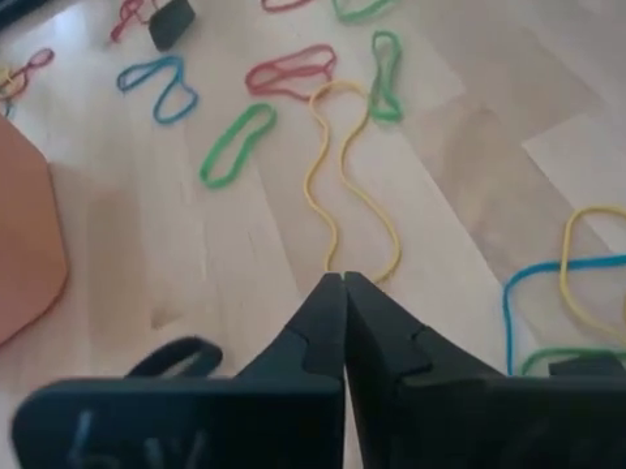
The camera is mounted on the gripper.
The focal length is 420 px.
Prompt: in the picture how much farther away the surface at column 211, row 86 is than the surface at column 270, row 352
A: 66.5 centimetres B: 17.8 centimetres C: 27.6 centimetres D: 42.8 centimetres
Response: C

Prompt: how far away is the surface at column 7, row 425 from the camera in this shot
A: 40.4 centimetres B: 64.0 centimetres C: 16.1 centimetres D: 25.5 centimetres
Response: D

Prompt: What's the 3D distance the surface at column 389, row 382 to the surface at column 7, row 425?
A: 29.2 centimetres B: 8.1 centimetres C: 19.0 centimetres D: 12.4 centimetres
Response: A

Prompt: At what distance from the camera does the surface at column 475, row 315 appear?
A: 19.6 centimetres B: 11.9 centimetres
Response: A

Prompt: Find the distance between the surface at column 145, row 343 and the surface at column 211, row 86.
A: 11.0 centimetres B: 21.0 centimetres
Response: B

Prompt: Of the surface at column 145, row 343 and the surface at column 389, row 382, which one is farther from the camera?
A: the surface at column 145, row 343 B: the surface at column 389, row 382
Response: A

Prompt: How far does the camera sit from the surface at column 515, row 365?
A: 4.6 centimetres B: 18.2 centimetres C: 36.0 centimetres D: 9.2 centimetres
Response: B

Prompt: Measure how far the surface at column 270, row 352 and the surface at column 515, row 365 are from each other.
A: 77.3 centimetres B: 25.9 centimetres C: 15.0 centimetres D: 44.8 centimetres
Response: C

